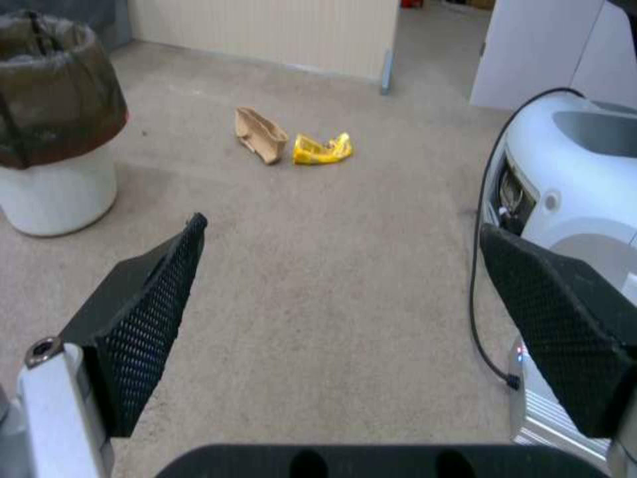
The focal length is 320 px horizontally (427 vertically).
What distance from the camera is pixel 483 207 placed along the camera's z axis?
76.1cm

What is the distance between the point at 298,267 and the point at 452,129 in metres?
0.871

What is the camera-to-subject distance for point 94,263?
61.6 centimetres

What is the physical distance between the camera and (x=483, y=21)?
310.5cm

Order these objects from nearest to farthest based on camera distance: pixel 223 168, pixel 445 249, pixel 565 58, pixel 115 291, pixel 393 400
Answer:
1. pixel 115 291
2. pixel 393 400
3. pixel 445 249
4. pixel 223 168
5. pixel 565 58

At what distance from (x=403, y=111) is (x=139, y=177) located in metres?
0.965

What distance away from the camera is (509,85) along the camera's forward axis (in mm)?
1405

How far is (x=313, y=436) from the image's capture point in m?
0.452

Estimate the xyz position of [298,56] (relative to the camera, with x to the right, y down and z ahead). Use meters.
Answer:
(-0.097, -0.649, 1.514)

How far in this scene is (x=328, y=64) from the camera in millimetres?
1513

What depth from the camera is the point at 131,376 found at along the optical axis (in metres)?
0.081

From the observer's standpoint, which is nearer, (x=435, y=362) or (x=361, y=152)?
(x=435, y=362)

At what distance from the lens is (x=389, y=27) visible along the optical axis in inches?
55.79

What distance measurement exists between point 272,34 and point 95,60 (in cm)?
102.4

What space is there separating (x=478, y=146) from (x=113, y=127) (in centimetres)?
110.6

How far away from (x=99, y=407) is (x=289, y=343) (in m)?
0.481

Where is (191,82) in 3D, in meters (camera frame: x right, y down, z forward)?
(-0.509, -0.473, 1.286)

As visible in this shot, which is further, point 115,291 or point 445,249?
point 445,249

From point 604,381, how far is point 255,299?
0.560 metres

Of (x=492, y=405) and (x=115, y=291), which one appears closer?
(x=115, y=291)

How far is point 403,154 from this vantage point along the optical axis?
1055 mm

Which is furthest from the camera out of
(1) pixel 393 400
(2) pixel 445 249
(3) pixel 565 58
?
(3) pixel 565 58

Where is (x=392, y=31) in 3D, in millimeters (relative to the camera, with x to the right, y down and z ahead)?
(319, -691, 1421)
